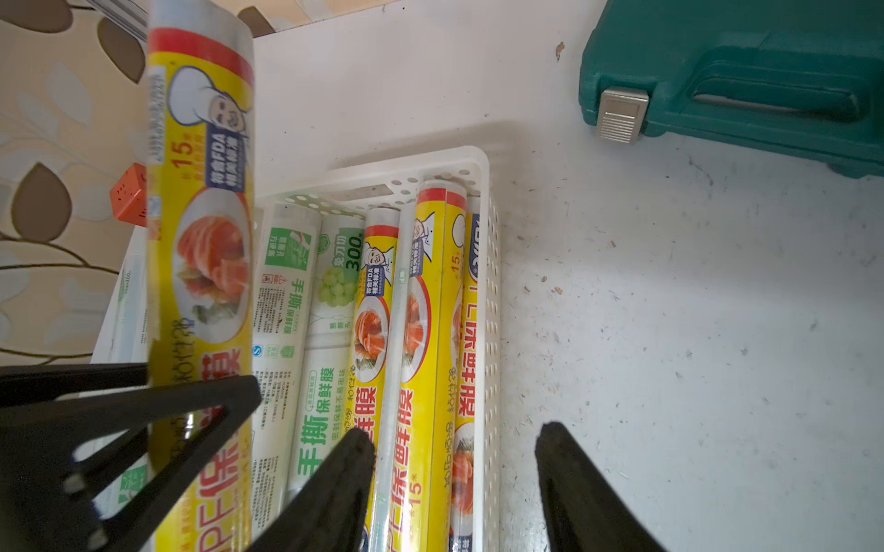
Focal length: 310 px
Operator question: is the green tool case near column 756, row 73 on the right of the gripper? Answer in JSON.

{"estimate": true}

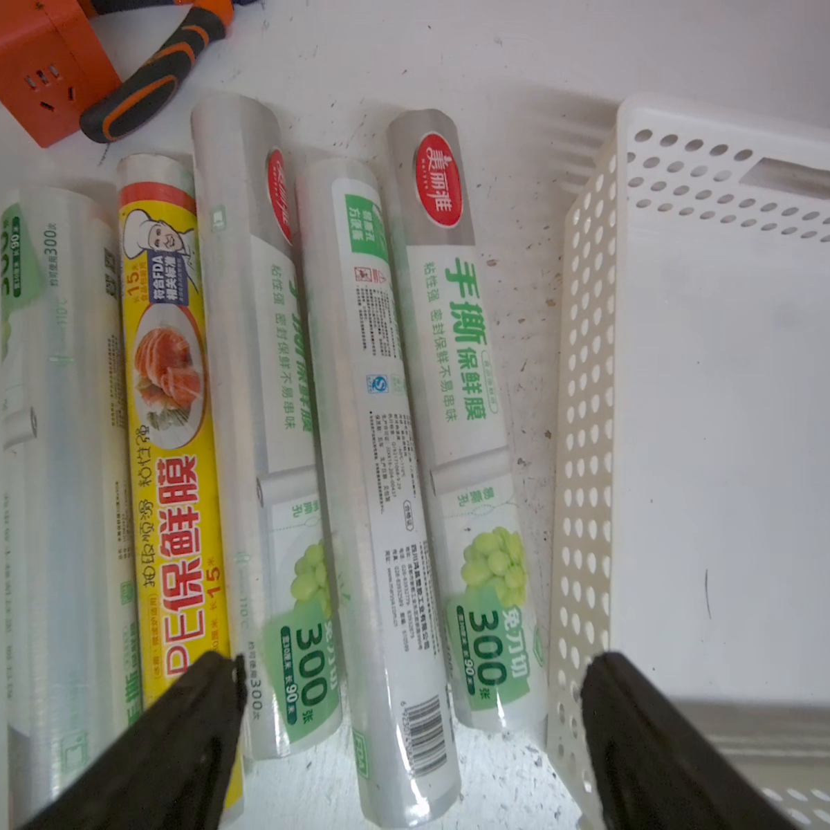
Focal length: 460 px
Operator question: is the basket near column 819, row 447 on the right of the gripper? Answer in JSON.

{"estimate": true}

